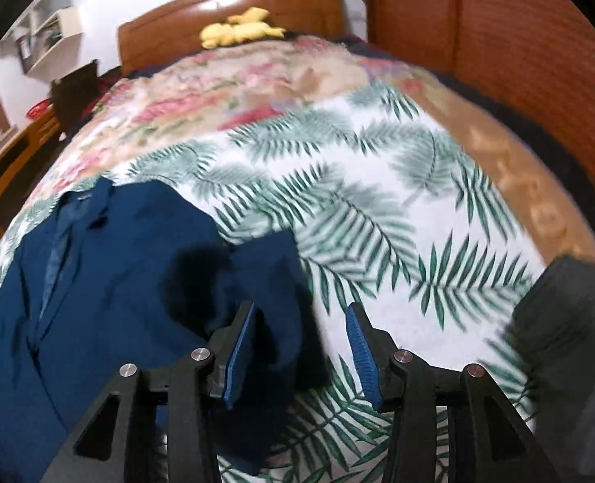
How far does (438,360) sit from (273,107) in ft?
1.57

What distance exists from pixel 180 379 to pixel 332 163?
264 mm

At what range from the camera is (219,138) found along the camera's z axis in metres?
0.39

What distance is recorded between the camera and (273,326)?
0.481ft

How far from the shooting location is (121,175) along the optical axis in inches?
14.95

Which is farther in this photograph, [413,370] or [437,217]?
[437,217]

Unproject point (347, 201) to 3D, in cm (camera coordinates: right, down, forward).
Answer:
(4.8, -3.8, 23.7)

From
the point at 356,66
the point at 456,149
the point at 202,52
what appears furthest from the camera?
the point at 202,52

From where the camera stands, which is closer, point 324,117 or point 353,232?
point 353,232

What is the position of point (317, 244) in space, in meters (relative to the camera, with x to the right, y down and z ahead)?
(0.017, 0.003, 0.215)

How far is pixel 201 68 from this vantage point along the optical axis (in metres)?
0.94

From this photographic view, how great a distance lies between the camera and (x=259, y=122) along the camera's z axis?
402mm

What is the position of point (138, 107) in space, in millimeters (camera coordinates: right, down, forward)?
(-625, -525, 736)

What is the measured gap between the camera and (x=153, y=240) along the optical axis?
0.22m

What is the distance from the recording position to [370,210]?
22.3 cm

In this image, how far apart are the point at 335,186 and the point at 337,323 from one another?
0.14 m

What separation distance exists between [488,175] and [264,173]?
0.26 m

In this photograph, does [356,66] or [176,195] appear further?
[356,66]

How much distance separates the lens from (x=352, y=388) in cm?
14.0

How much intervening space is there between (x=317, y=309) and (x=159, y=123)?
636mm

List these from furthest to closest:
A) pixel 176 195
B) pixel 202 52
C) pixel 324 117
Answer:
1. pixel 202 52
2. pixel 324 117
3. pixel 176 195

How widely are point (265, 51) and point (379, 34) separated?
0.59 metres

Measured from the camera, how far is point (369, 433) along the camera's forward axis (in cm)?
11.7
